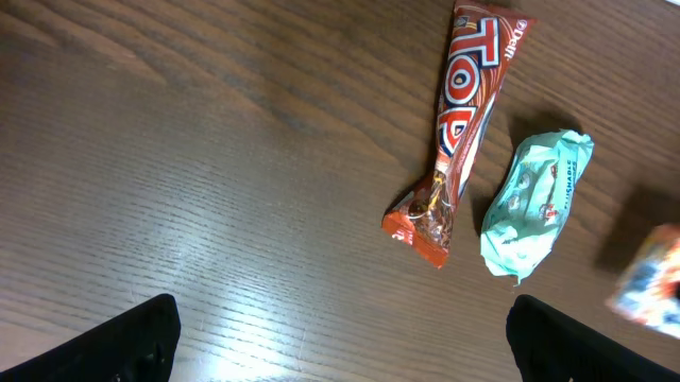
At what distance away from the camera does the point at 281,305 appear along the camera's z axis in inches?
10.14

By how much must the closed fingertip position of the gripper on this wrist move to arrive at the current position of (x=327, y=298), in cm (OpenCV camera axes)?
(-1.1, 4.8, 16.8)

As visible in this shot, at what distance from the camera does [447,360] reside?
295 mm

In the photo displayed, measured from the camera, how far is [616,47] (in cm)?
26.4

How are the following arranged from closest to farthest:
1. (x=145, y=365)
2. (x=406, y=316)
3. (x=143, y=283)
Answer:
(x=145, y=365)
(x=143, y=283)
(x=406, y=316)

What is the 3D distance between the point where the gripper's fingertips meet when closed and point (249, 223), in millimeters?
160

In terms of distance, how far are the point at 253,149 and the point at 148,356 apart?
0.540 ft

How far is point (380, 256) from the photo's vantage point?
0.866ft

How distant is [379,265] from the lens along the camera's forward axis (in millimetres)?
265

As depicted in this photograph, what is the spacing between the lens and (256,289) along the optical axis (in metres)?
0.252

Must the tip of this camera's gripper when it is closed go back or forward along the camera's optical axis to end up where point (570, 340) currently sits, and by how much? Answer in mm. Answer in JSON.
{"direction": "back", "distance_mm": 26}

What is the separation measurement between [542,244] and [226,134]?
0.228 meters

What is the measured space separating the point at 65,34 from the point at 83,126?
0.174 feet

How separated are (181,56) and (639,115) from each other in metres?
0.350

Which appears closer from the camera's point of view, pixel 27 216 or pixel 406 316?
pixel 27 216

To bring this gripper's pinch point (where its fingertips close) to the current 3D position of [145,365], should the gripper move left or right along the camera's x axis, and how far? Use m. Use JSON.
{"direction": "left", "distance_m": 0.047}

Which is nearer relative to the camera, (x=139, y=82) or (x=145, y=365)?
(x=145, y=365)

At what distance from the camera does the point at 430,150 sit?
0.254 meters

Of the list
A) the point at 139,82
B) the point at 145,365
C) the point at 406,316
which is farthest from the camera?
the point at 406,316

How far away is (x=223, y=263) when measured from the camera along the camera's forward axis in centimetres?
24.3

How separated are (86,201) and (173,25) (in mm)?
124

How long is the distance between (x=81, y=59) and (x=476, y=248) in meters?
0.301

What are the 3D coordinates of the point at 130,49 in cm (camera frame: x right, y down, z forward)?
(-12.9, -8.6, 20.6)

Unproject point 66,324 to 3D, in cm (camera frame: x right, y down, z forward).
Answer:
(-18.8, 9.0, 23.2)

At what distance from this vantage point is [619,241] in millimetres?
303

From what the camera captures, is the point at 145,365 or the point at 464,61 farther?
the point at 464,61

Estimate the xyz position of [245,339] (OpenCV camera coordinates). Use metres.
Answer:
(-0.073, 0.110, 0.258)
